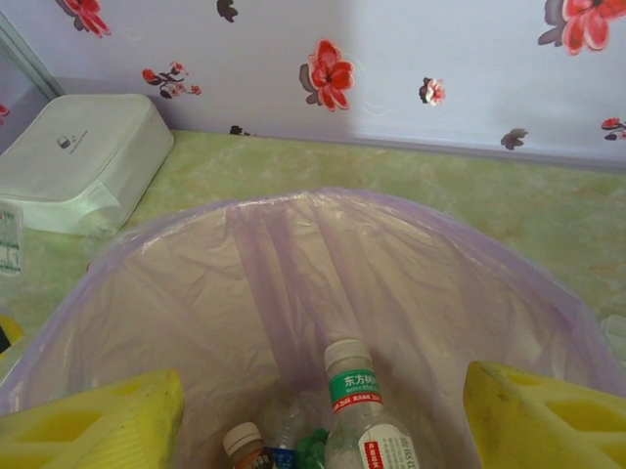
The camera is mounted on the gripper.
Figure out whether the spot at x=129, y=351 or the spot at x=73, y=405 is nearer the camera.
Answer: spot at x=73, y=405
Give me the depth of the spot at x=268, y=63. I need it in centimeters. Number only.
Answer: 60
For the log: distance between the spot at x=268, y=63 and the spot at x=73, y=405 in centimeters? Number only.
Answer: 61
Report the depth value at the spot at x=562, y=112. I need it in centimeters. Number only.
Answer: 52
